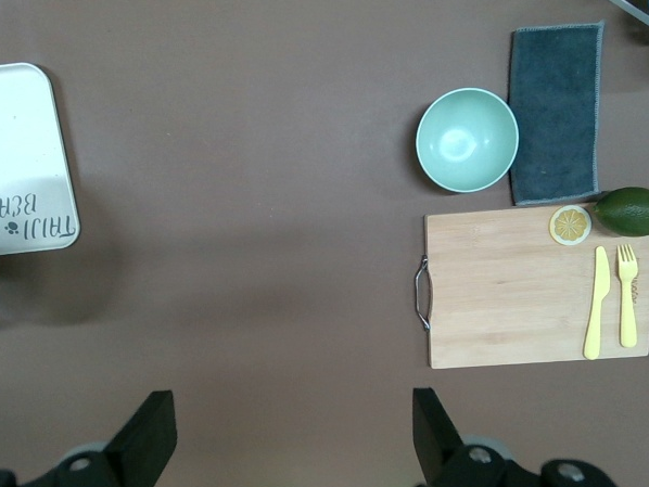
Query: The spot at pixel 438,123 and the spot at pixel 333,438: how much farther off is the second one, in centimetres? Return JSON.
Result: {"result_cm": 10.2}
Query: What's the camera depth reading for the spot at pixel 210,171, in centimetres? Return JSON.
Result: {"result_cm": 61.0}
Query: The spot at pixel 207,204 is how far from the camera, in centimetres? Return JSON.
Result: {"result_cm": 61.8}
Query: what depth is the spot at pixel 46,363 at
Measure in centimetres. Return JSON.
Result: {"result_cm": 66.5}
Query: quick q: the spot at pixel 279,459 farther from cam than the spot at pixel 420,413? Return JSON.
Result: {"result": true}
